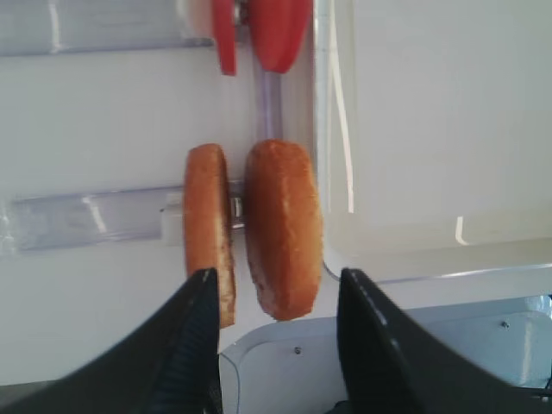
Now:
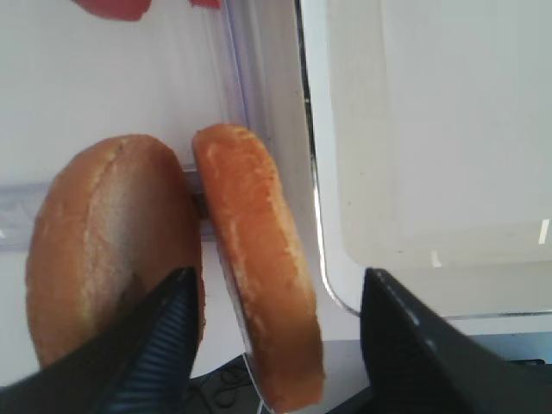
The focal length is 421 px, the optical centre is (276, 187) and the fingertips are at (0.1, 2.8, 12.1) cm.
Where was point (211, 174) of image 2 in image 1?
[272, 157]
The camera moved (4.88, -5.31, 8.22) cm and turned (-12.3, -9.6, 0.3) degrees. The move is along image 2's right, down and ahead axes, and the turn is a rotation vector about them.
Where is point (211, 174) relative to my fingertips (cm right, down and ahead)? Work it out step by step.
In image 1: (272, 157)
Lens distortion: small
Without the rotation = (272, 157) rotated by (12.3, 9.6, -0.3) degrees = (344, 62)
Disparity in x = 344 − 211 = 133 px
Pixels from centre = 344 − 276 = 68 px
Depth = (focal length × move right − pixels from centre × move ahead) ÷ disparity = (421 × 4.88 − 68 × 8.22) ÷ 133 = (2054.48 − 558.96) ÷ 133 = 1495.52 ÷ 133 = 11.2 cm
Right of the camera = (x − centre x) × depth ÷ focal length = (211 − 276) × 11.2 ÷ 421 = -1.7 cm
Down from the camera = (y − centre y) × depth ÷ focal length = (174 − 187) × 11.2 ÷ 421 = -0.3 cm
From the fingertips = (right, down, depth) − fingertips = (-1.7, -0.3, 11.2) − (0.1, 2.8, 12.1) = (-1.8, -3.1, -0.9) cm
Between the fingers? no
